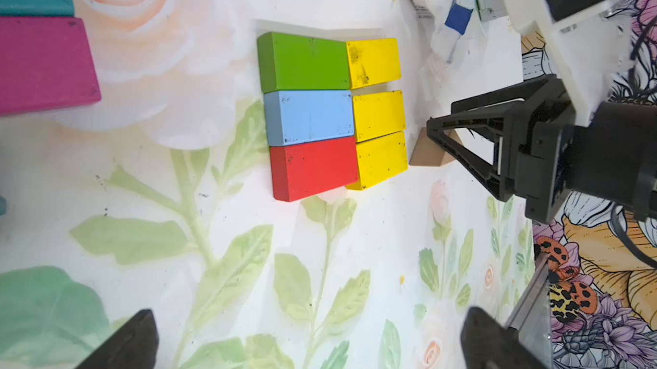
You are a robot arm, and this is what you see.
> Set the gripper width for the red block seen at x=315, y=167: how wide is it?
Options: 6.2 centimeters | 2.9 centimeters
2.9 centimeters
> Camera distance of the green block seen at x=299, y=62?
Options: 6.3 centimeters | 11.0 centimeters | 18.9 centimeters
18.9 centimeters
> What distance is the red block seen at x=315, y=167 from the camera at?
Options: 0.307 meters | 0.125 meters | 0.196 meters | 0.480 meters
0.196 meters
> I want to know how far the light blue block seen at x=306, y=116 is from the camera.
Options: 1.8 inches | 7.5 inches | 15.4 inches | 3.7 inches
7.5 inches
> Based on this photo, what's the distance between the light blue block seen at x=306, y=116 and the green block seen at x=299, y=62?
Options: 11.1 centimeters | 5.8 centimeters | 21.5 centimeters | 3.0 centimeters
3.0 centimeters
